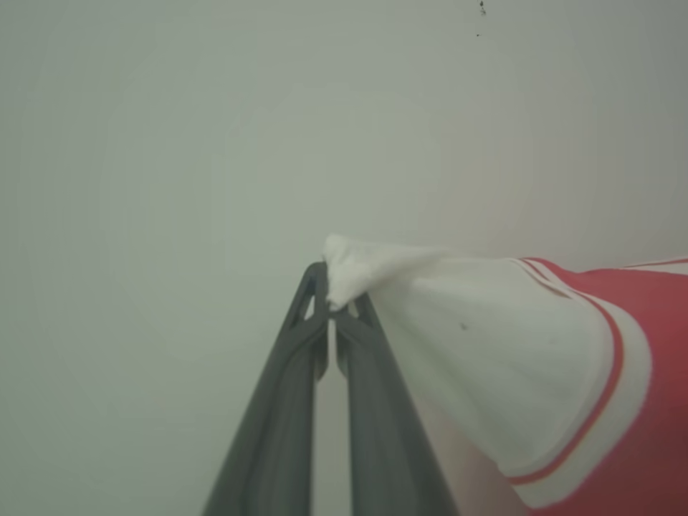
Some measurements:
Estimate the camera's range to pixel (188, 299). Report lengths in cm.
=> around 22.2 centimetres
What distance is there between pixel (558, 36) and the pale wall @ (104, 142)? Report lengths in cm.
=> around 30.1 centimetres
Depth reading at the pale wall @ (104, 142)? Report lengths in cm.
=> around 20.8 centimetres
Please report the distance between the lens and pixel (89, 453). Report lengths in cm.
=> around 22.7 centimetres
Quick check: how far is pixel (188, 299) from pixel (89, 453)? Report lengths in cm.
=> around 12.3 centimetres
